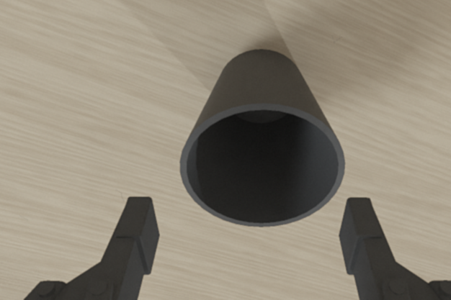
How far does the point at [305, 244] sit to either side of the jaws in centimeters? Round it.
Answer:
4 centimetres right
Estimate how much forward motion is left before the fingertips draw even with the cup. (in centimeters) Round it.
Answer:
Roughly 8 centimetres
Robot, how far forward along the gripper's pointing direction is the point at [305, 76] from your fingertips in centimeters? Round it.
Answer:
Roughly 10 centimetres
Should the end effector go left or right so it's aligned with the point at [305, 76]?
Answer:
Right
